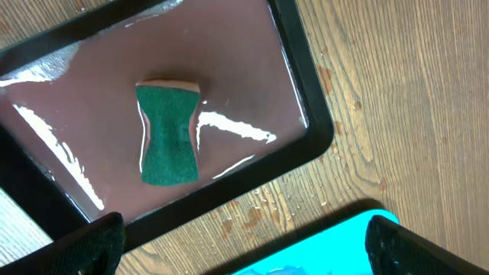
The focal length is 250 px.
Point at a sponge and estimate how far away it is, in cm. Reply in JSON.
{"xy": [166, 96], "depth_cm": 20.1}
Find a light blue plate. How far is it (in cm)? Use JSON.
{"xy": [330, 254], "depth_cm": 33.5}
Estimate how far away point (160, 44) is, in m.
0.213
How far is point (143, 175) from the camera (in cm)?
22.2
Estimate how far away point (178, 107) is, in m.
0.206
